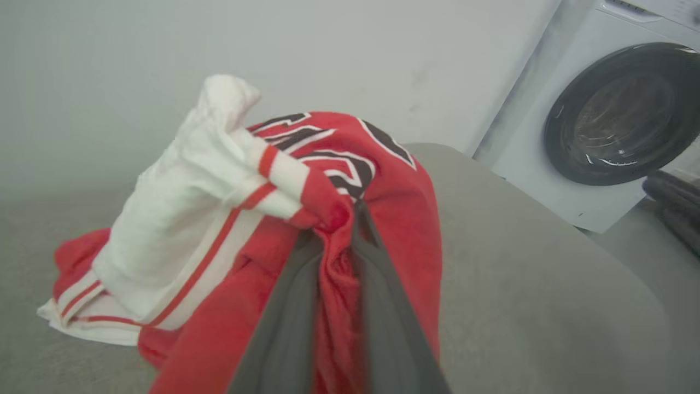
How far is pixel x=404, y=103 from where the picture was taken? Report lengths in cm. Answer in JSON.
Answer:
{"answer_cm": 69.2}
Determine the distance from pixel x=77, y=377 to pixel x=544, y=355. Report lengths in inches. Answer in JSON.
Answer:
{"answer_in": 14.8}
